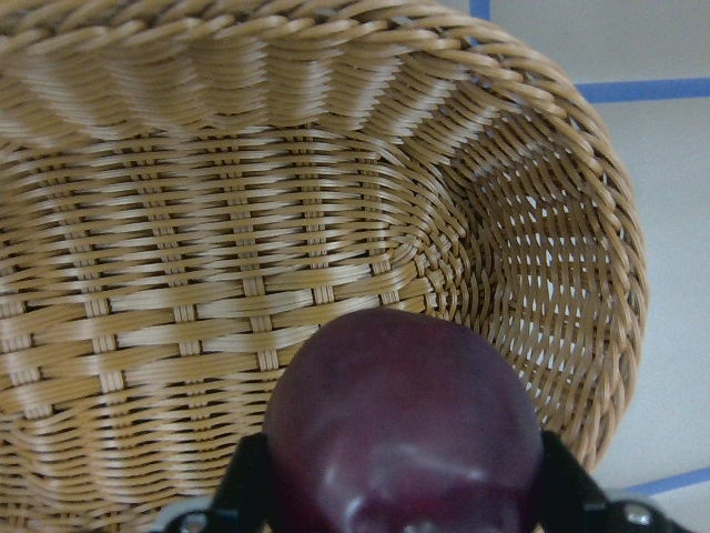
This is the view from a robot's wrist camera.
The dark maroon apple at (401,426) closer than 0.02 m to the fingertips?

No

